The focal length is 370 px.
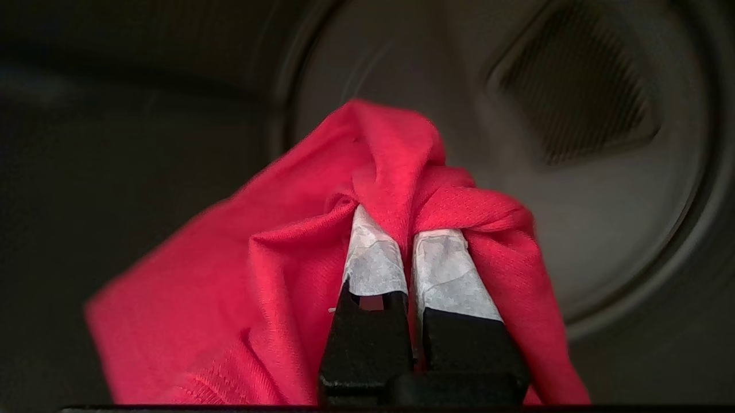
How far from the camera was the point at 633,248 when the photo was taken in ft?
1.699

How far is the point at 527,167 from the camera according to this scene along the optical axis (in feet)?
1.919

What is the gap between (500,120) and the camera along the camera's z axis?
58.3cm

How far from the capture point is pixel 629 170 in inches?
20.46

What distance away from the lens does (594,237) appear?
0.545 metres

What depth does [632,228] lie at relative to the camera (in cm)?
51.6

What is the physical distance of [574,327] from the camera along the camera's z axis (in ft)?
1.830

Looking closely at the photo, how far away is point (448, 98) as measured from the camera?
61.7 centimetres

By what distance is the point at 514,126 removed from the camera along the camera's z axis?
1.919 ft
